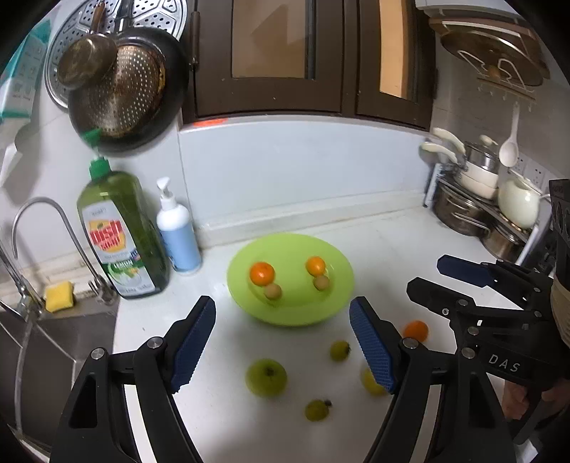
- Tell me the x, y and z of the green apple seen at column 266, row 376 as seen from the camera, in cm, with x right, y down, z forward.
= (-1.8, 15.0, 21.0)
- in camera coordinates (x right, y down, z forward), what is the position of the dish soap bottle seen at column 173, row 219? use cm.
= (-17.4, -3.6, 31.8)
